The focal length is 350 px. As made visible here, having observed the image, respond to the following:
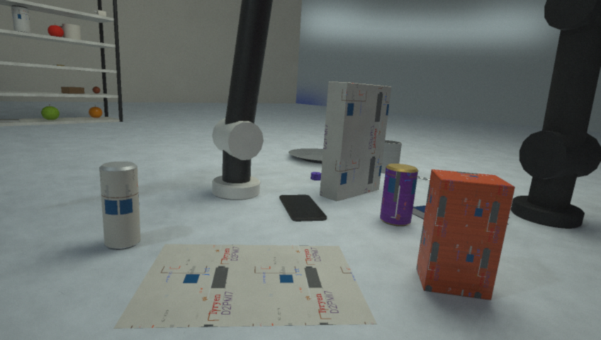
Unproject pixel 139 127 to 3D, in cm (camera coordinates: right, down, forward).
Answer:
(-90.2, -24.0, 195.2)

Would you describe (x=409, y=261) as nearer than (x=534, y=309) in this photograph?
No

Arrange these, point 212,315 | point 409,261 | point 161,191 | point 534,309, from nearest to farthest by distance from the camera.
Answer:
point 212,315, point 534,309, point 409,261, point 161,191

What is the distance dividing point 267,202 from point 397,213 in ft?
0.976

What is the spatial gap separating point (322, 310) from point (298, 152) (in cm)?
101.9

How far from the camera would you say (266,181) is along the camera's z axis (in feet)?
3.297

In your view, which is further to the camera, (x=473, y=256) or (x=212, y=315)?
(x=473, y=256)

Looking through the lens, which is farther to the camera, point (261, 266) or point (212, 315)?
point (261, 266)

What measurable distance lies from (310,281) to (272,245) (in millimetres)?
126

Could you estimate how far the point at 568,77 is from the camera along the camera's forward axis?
0.752 metres

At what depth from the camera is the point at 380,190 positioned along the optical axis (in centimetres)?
98.7

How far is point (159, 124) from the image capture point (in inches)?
84.02

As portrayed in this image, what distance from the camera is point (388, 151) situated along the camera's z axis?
1186 mm

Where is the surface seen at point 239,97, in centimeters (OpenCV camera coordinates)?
(-14.0, -16.6, 79.9)

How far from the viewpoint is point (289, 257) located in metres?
0.564

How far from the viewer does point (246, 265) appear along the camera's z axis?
52.9 cm

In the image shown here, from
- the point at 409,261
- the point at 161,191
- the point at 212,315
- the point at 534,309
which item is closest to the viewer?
the point at 212,315

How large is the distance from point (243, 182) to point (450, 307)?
534mm

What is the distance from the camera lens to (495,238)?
18.14 inches

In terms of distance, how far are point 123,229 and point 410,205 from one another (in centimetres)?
53.4

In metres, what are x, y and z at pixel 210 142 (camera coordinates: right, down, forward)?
(-0.418, -0.130, 1.615)

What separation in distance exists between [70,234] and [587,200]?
1.317 meters

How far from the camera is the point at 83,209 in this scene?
710 millimetres
